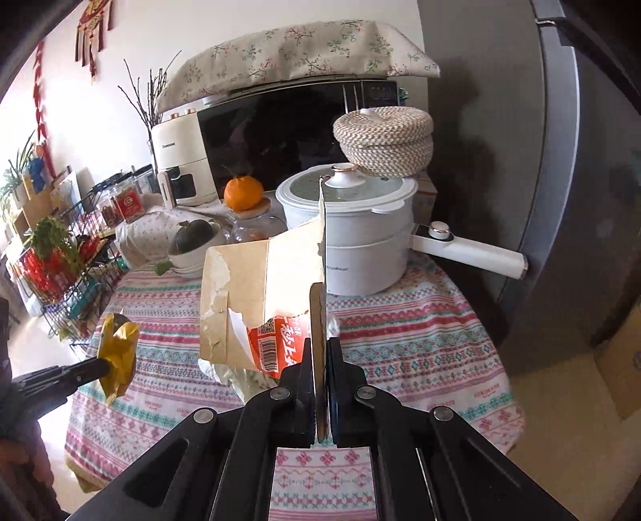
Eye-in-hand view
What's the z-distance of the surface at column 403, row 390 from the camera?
0.287 metres
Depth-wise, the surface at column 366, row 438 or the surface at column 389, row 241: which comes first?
the surface at column 366, row 438
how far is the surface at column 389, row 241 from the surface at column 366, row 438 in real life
0.318 metres
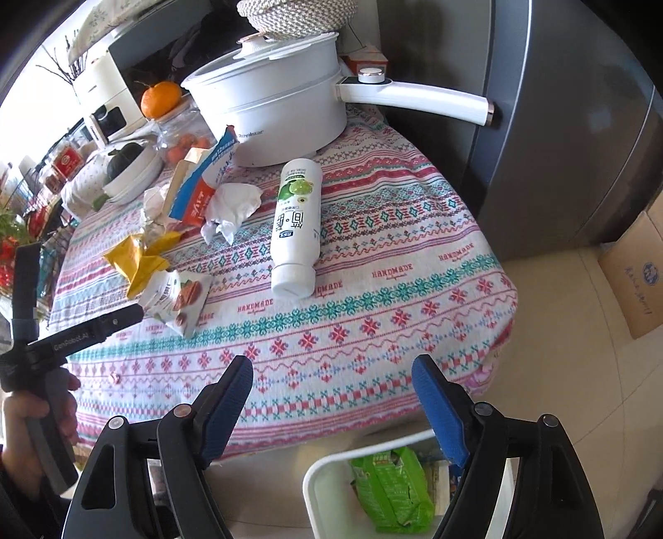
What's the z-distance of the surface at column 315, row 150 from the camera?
0.328 metres
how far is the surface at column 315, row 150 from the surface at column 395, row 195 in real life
0.143 metres
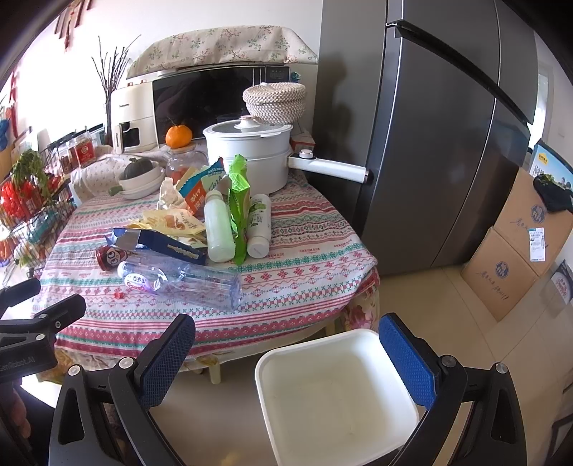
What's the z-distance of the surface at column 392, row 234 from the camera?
0.608 metres
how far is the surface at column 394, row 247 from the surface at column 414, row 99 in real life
0.450 metres
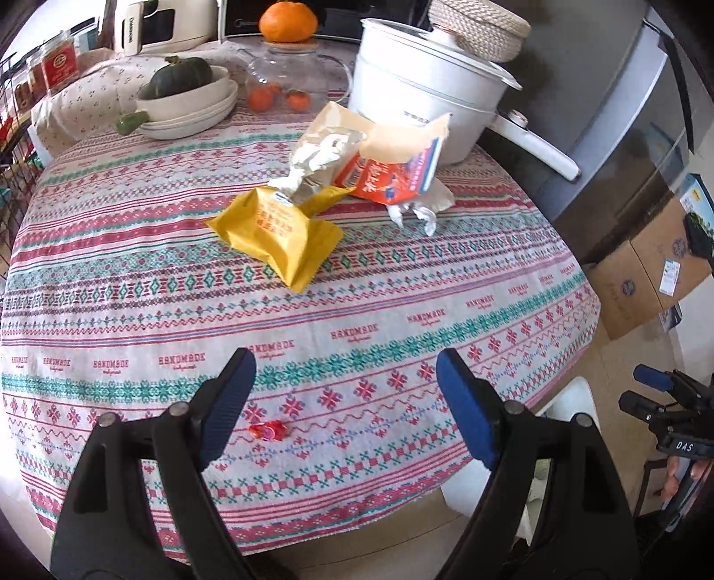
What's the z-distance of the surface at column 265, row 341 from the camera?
0.202 metres
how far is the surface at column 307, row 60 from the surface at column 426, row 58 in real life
0.180 metres
